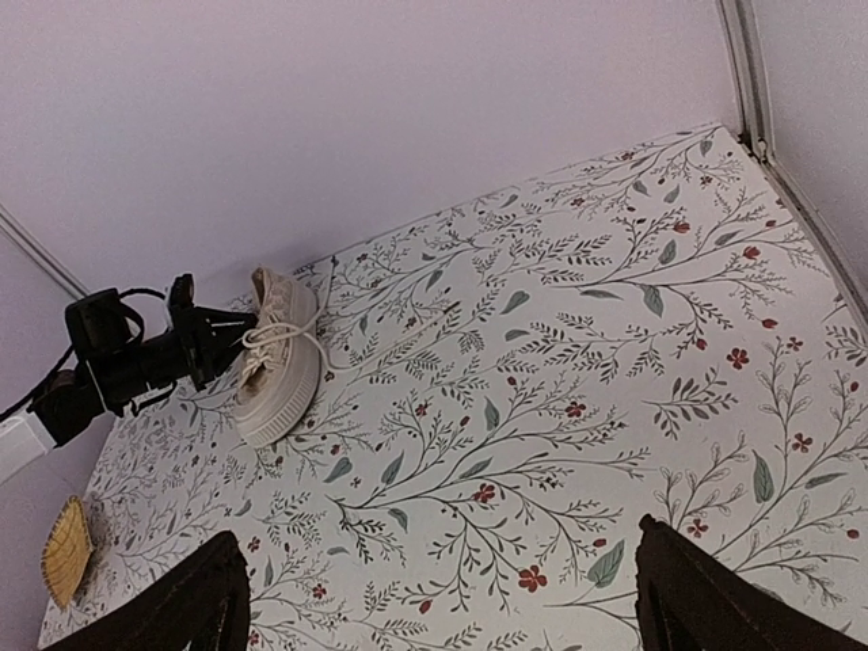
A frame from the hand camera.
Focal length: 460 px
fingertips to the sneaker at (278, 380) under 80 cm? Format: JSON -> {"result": true}
